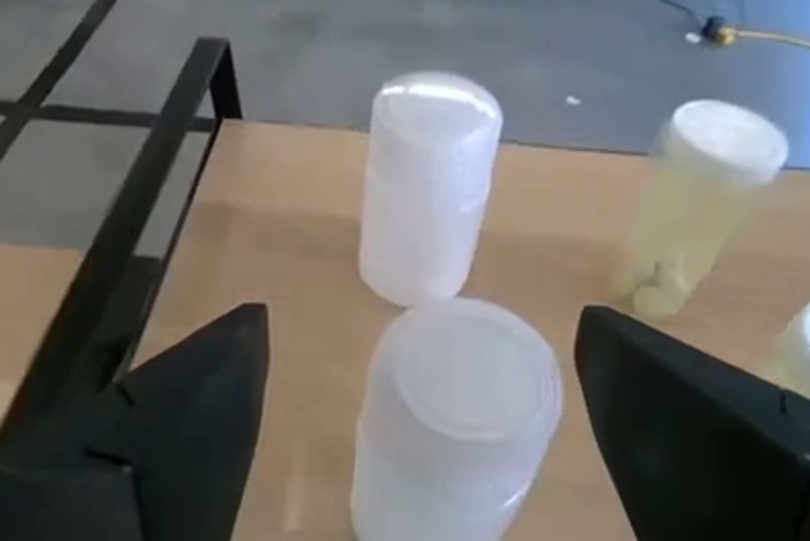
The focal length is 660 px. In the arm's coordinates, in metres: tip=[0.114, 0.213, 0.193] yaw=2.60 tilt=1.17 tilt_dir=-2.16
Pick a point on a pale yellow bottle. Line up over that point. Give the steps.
Pale yellow bottle: pixel (725, 150)
Where the gripper would land: (418, 356)
Offset right in the image ≈ 0.076 m
Offset up in the image ≈ 0.061 m
Image right, in the arm's axes = (cos(yaw), sin(yaw)) = (cos(2.60), sin(2.60)) = (-0.857, 0.516)
Image up, in the arm's axes = (-sin(yaw), cos(yaw)) = (-0.516, -0.857)
Move = offset right × image right + offset up × image up = 0.076 × (-0.857, 0.516) + 0.061 × (-0.516, -0.857) = (-0.097, -0.013) m
New position = tip + move = (0.114, 0.213) + (-0.097, -0.013) = (0.017, 0.200) m
Length of the move = √((-0.097)² + (-0.013)²) = 0.098 m
Lined up to begin with (within 0.02 m)? 0.098 ≥ 0.02, so no
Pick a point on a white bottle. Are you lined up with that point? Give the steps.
White bottle: pixel (433, 125)
Where the gripper would land: (418, 356)
Offset right in the image ≈ 0.007 m
Offset up in the image ≈ 0.066 m
Image right, in the arm's axes = (cos(yaw), sin(yaw)) = (cos(2.60), sin(2.60)) = (-0.857, 0.516)
Image up, in the arm's axes = (-sin(yaw), cos(yaw)) = (-0.516, -0.857)
Move = offset right × image right + offset up × image up = 0.007 × (-0.857, 0.516) + 0.066 × (-0.516, -0.857) = (-0.040, -0.053) m
New position = tip + move = (0.114, 0.213) + (-0.040, -0.053) = (0.074, 0.160) m
Length of the move = √((-0.040)² + (-0.053)²) = 0.066 m
Lined up (within 0.02 m)? 0.066 ≥ 0.02, so no
